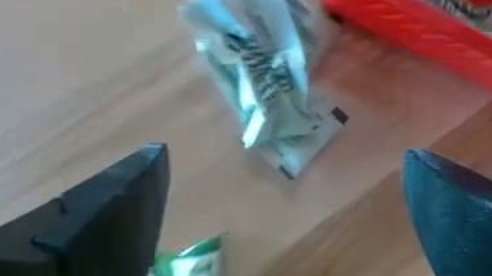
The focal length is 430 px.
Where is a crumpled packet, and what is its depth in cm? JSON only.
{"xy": [258, 63], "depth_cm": 14.4}
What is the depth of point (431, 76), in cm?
17.4
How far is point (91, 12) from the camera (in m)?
0.15
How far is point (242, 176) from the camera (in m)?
0.16
